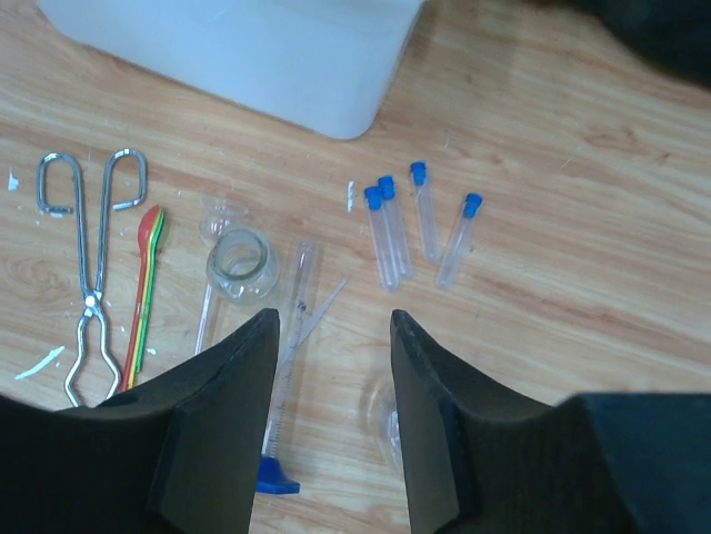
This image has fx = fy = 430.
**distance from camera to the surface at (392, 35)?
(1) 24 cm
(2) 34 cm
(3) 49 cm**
1

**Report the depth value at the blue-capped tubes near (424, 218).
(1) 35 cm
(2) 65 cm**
1

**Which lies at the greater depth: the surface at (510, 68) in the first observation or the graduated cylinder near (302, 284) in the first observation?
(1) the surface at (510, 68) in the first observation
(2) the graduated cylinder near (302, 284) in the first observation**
1

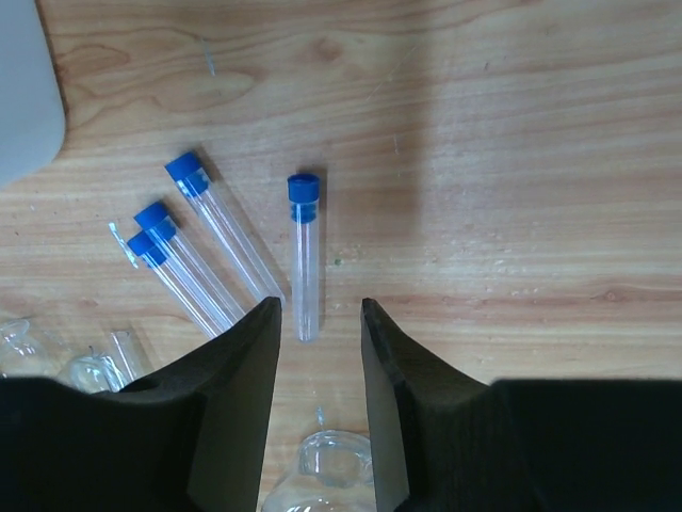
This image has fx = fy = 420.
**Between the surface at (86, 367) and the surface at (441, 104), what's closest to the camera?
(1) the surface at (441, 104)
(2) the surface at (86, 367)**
1

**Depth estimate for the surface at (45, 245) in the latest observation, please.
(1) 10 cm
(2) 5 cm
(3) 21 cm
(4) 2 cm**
3

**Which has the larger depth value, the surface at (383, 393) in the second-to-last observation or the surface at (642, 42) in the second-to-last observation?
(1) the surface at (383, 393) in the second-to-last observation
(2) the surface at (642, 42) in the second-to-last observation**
2

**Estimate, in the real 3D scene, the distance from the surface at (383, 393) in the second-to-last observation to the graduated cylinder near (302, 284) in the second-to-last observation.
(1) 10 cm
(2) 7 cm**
1

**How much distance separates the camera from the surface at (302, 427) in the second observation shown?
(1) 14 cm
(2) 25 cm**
2

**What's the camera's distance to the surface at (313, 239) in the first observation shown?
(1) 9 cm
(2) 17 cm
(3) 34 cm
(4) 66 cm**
3

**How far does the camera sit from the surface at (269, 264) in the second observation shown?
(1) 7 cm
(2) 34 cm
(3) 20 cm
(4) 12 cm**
3

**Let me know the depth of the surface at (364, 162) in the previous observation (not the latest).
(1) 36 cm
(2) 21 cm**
1

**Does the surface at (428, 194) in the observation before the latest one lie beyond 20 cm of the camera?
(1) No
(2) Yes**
2

